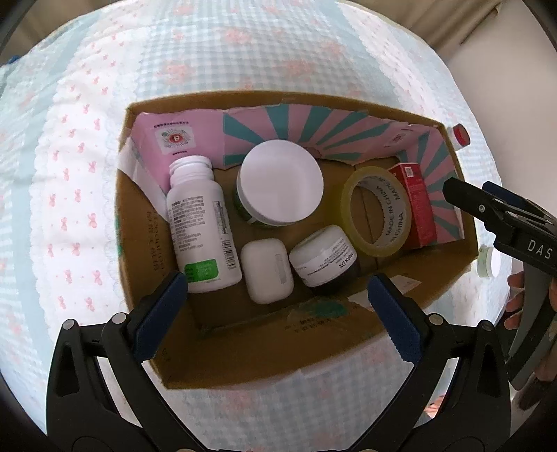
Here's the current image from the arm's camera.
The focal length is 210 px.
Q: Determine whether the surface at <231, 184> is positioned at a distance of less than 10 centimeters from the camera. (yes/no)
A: no
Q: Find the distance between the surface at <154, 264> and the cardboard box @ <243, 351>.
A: Straight-line distance, the surface at <154, 264> to the cardboard box @ <243, 351>: 9.0 centimeters.
